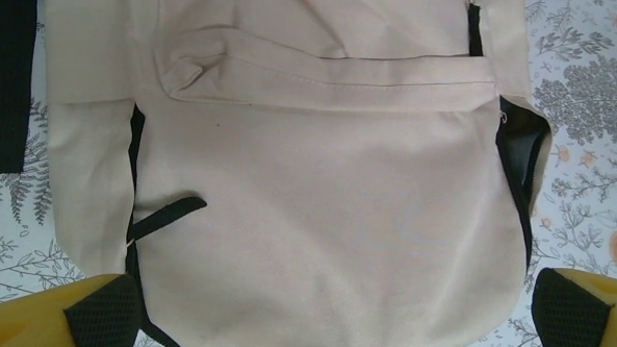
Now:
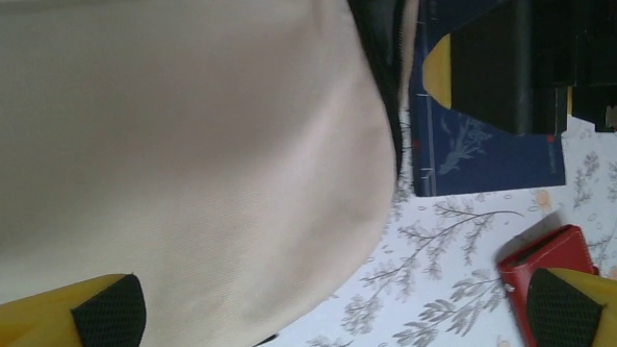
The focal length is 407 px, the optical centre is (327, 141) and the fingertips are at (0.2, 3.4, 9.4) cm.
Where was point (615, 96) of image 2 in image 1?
out of view
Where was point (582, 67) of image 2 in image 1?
out of view
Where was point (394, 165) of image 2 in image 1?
[525, 258]
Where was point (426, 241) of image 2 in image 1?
[530, 336]
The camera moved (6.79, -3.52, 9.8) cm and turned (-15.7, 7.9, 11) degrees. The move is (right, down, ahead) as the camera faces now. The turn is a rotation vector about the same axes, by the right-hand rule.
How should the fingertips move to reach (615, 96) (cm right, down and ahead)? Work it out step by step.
Same point in image 1: out of view, so can't triangulate
Estimated depth ≈ 17.7 cm
Right of the camera ≈ 12.7 cm
Down from the camera ≈ -2.0 cm
From the fingertips = (right, down, depth) - fingertips = (12.7, -2.0, 17.7) - (0.2, 3.4, 9.4) = (12.5, -5.4, 8.3) cm
Between the fingers? no
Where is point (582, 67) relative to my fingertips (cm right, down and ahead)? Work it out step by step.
Same point in image 1: out of view, so can't triangulate
Estimated depth ≈ 16.2 cm
Right of the camera ≈ 10.3 cm
Down from the camera ≈ -3.0 cm
From the fingertips = (right, down, depth) - fingertips = (10.3, -3.0, 16.2) - (0.2, 3.4, 9.4) = (10.1, -6.4, 6.8) cm
Between the fingers? no
